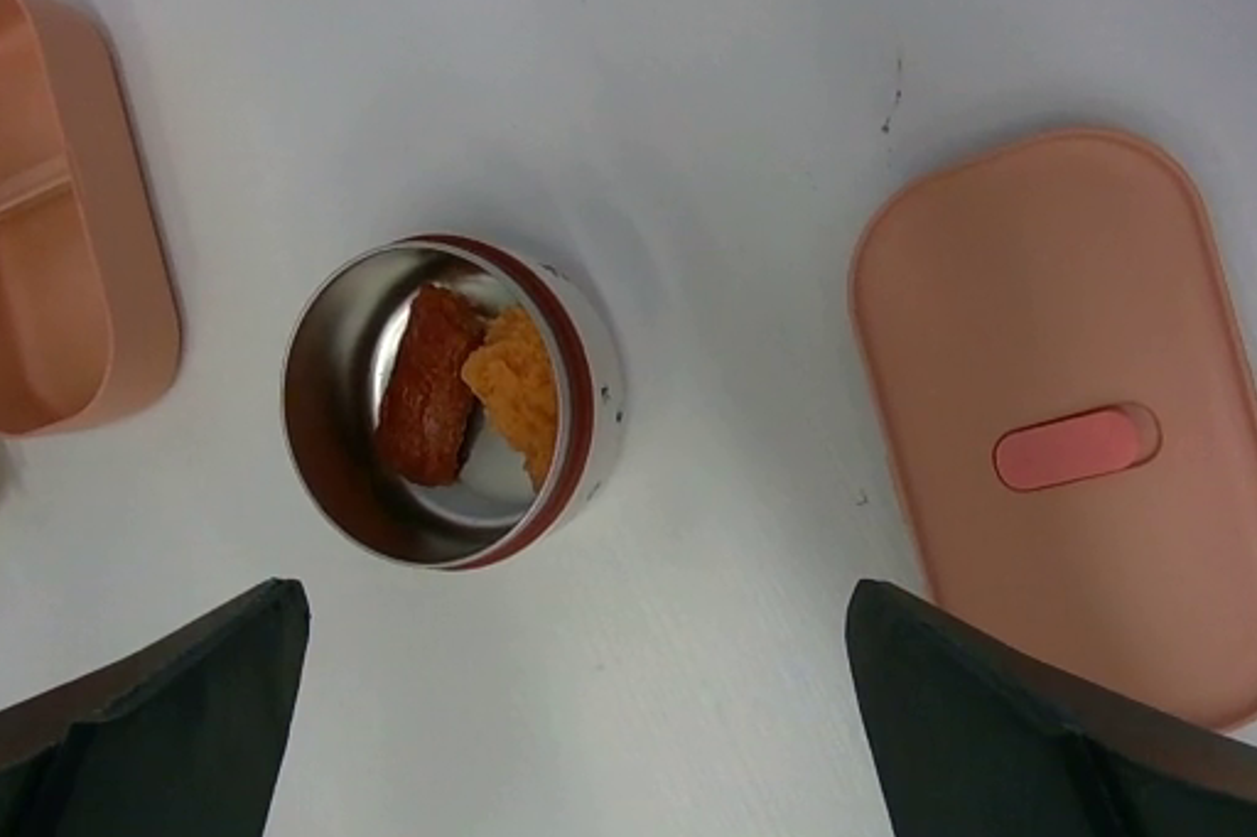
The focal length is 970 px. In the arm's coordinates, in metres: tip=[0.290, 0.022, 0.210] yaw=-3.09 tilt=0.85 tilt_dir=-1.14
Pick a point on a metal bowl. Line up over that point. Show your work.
Metal bowl: pixel (448, 401)
Spot straight below the gripper: (805, 478)
Gap right in the image ≈ -0.125 m
Gap up in the image ≈ 0.026 m
Image right, in the arm's axes = (cos(yaw), sin(yaw)) = (cos(-3.09), sin(-3.09)) = (-0.999, -0.052)
Image up, in the arm's axes = (-sin(yaw), cos(yaw)) = (0.052, -0.999)
Move = gap right · image right + gap up · image up = -0.125 · (-0.999, -0.052) + 0.026 · (0.052, -0.999) = (0.126, -0.019) m
Target = tip + move = (0.290, 0.022) + (0.126, -0.019) = (0.416, 0.003) m
Distance to move = √(0.126² + (-0.019)²) = 0.127 m
Lined up to begin with (within 0.02 m)? 0.127 ≥ 0.02, so no
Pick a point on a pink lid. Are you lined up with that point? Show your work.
Pink lid: pixel (1083, 418)
Spot straight below the gripper: (805, 478)
Gap right in the image ≈ 0.085 m
Gap up in the image ≈ 0.022 m
Image right, in the arm's axes = (cos(yaw), sin(yaw)) = (cos(-3.09), sin(-3.09)) = (-0.999, -0.052)
Image up, in the arm's axes = (-sin(yaw), cos(yaw)) = (0.052, -0.999)
Move = gap right · image right + gap up · image up = 0.085 · (-0.999, -0.052) + 0.022 · (0.052, -0.999) = (-0.084, -0.026) m
Target = tip + move = (0.290, 0.022) + (-0.084, -0.026) = (0.206, -0.004) m
Distance to move = √((-0.084)² + (-0.026)²) = 0.088 m
Lined up (within 0.02 m)? 0.088 ≥ 0.02, so no
